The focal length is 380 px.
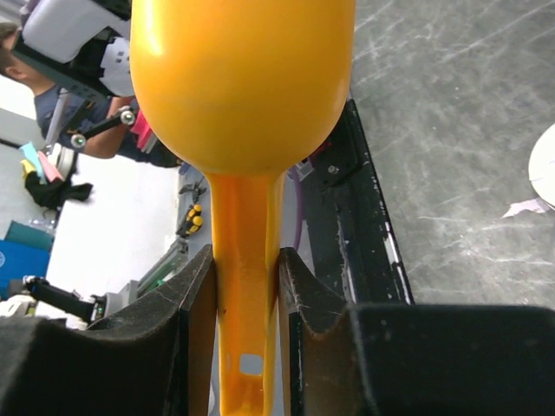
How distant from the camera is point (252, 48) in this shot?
86 mm

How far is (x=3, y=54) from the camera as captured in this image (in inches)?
50.88

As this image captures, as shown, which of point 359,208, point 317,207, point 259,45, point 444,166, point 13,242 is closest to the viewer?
point 259,45

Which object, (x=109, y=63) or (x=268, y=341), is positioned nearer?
(x=268, y=341)

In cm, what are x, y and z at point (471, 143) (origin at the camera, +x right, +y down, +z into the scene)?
(18.4, -6.1, 36.1)

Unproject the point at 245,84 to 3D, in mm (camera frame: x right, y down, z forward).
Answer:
(-8, -29, 89)

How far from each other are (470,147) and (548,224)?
0.335 ft

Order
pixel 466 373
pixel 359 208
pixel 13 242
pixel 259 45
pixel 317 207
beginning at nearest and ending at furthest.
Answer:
pixel 466 373
pixel 259 45
pixel 359 208
pixel 317 207
pixel 13 242

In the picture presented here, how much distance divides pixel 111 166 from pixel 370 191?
2.97m

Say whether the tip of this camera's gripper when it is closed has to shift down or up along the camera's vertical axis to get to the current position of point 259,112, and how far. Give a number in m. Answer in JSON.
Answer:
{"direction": "up", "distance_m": 0.042}

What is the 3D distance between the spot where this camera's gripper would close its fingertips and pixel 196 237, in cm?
68.8

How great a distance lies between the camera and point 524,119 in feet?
1.07

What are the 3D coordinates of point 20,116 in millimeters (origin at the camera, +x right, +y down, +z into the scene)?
(-1908, -678, 2703)

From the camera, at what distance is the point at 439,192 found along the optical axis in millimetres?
374

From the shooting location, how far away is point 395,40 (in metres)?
0.49

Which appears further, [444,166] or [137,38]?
[444,166]

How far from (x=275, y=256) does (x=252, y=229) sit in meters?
0.01

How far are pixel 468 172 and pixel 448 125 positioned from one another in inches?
2.40

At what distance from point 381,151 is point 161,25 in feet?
1.30

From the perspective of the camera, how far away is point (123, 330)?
6.6 cm

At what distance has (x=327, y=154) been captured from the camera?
0.52m

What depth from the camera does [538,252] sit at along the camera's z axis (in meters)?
0.29

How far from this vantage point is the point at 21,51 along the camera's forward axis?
1.381ft

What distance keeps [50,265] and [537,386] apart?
2632 mm

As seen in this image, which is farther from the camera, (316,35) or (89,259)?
(89,259)

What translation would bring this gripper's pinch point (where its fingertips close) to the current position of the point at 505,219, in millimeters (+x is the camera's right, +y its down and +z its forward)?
(199, -8, 166)

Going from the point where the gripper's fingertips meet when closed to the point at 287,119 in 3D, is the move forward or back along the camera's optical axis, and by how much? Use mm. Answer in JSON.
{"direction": "back", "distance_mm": 54}
